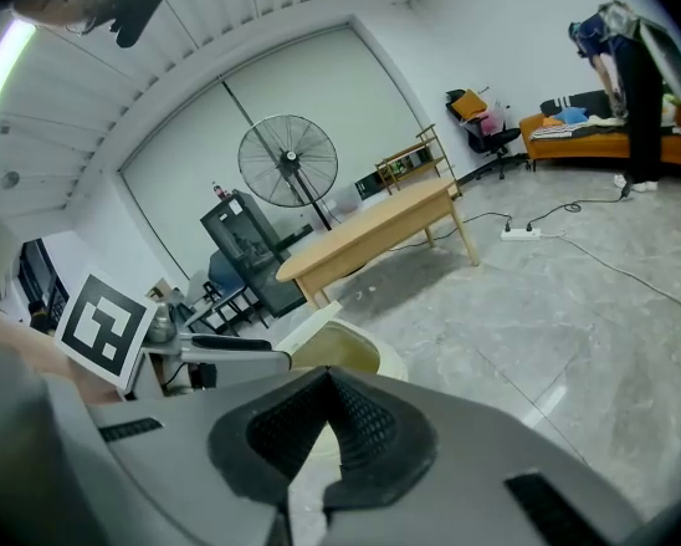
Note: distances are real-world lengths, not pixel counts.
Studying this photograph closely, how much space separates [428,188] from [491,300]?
0.57 meters

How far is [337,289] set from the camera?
1486 millimetres

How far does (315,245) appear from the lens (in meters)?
1.02

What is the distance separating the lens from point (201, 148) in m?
1.57

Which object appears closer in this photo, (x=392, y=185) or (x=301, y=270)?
(x=301, y=270)

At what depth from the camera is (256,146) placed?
119.7 cm

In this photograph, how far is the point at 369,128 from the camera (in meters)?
1.82

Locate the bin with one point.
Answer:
(346, 348)

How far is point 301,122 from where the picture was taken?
119.8 cm

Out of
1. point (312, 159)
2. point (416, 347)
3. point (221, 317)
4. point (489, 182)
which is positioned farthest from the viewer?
point (489, 182)

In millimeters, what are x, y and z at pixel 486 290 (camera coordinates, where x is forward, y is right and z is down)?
(706, 637, 72)

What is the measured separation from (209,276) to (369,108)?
2.52 m

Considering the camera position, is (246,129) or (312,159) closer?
(312,159)

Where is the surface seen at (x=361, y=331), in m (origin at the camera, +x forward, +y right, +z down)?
(0.343, 0.039, 0.110)

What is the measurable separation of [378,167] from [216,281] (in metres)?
1.99

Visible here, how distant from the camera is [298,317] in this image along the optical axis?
1.41 meters

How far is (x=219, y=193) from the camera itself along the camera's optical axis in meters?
1.33

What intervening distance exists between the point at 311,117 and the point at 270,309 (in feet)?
6.65
